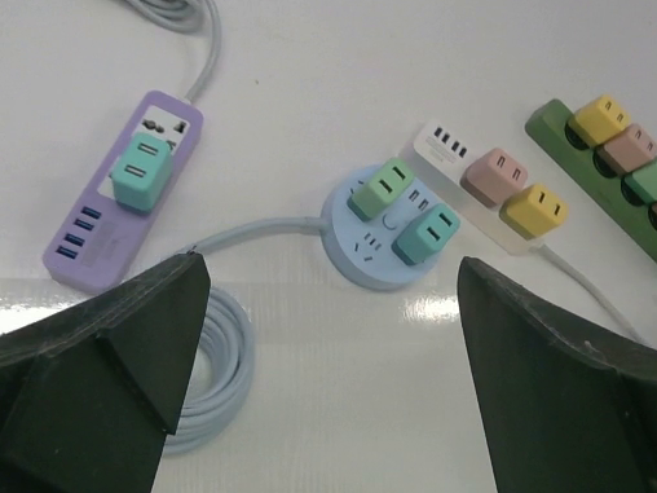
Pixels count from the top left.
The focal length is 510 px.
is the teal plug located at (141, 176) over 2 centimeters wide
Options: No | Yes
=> Yes
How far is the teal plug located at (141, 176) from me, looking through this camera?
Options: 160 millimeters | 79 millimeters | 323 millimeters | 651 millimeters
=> 323 millimeters
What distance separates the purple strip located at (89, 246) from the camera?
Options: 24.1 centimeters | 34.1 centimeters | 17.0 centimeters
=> 34.1 centimeters
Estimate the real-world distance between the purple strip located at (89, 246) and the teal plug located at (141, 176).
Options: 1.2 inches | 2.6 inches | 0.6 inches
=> 2.6 inches
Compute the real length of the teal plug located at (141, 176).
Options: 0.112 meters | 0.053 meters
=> 0.053 meters
